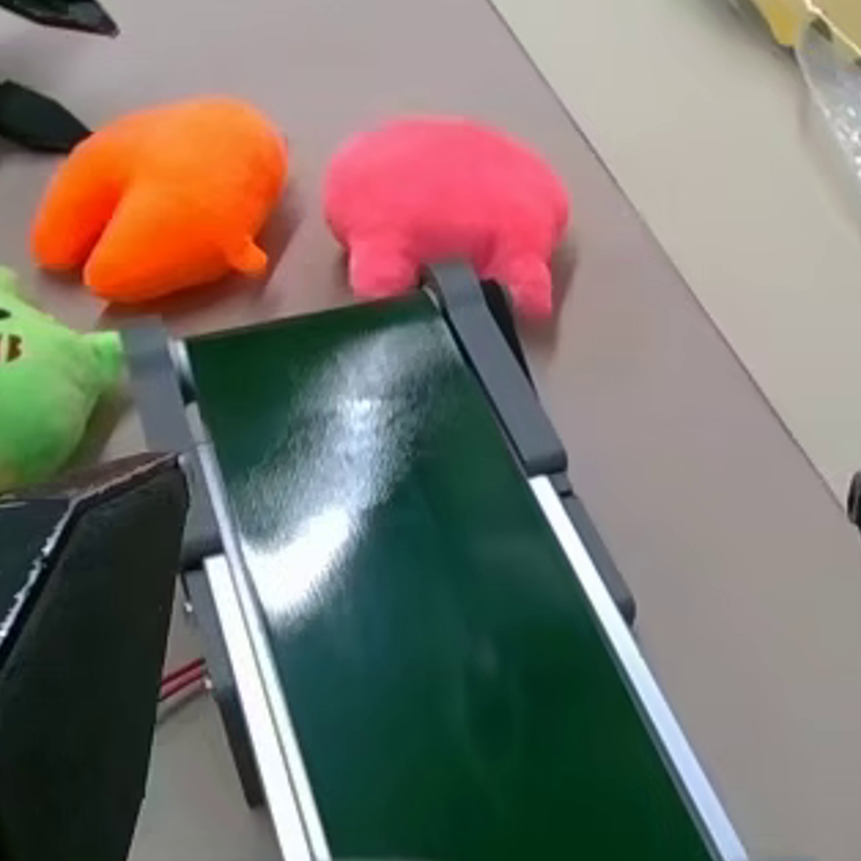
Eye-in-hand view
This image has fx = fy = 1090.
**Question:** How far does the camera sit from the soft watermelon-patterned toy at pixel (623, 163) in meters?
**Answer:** No soft watermelon-patterned toy in view, so I can't say.

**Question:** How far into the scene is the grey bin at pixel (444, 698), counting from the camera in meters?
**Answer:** I'd need a view that shows the grey bin, and this one doesn't.

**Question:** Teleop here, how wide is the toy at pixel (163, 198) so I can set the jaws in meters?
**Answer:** 0.10 meters.

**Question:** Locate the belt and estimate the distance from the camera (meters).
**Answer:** (409, 604), 0.29 meters

